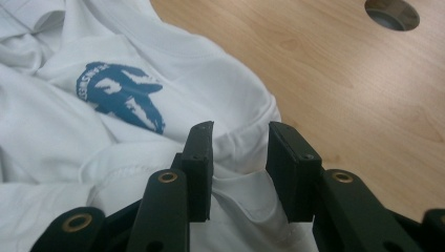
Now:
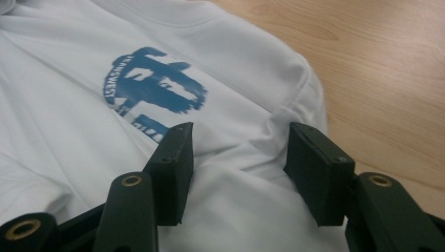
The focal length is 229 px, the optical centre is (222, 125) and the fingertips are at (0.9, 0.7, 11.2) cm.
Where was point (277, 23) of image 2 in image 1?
[303, 61]
